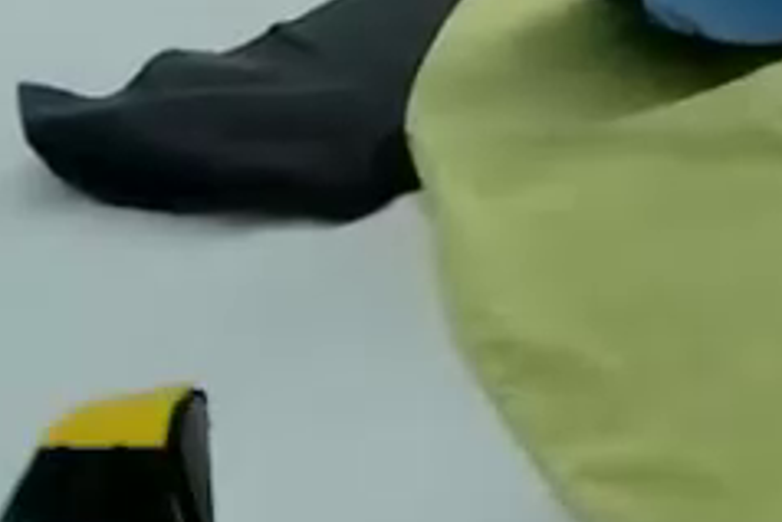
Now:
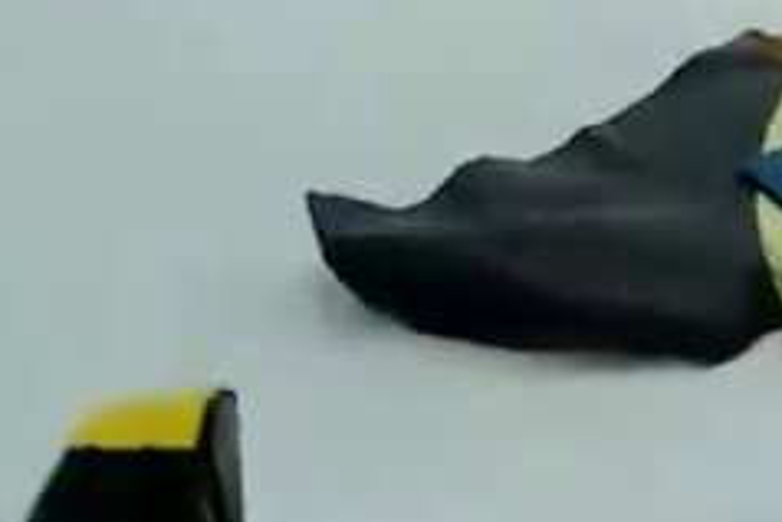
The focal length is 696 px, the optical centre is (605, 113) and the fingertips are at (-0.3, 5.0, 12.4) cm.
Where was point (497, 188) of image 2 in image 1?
[176, 75]
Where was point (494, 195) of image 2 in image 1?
[172, 80]
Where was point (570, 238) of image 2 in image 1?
[228, 113]
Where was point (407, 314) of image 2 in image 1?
[94, 189]
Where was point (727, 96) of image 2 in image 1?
out of view
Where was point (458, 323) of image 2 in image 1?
[133, 194]
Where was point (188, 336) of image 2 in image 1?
out of view
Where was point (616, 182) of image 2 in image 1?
[294, 68]
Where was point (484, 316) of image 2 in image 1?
[153, 187]
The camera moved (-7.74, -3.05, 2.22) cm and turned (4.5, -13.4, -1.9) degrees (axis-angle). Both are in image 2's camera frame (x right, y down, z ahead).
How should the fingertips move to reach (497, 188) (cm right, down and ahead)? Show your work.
In image 1: (176, 75)
Lens distortion: too large to triangulate
Depth ≈ 27.6 cm
Right of the camera = (x - centre x) · depth / focal length = (497 - 605) · 27.6 / 696 = -4.3 cm
Down from the camera = (y - centre y) · depth / focal length = (188 - 113) · 27.6 / 696 = 3.0 cm
Offset = (right, down, depth) - fingertips = (-4.3, 3.0, 27.6) - (-0.3, 5.0, 12.4) = (-4.0, -2.0, 15.2) cm
Between the fingers? no
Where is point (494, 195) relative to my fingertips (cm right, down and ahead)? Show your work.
In image 1: (172, 80)
Lens distortion: too large to triangulate
Depth ≈ 27.2 cm
Right of the camera = (x - centre x) · depth / focal length = (494 - 605) · 27.2 / 696 = -4.3 cm
Down from the camera = (y - centre y) · depth / focal length = (195 - 113) · 27.2 / 696 = 3.2 cm
Offset = (right, down, depth) - fingertips = (-4.3, 3.2, 27.2) - (-0.3, 5.0, 12.4) = (-4.0, -1.8, 14.8) cm
Between the fingers? no
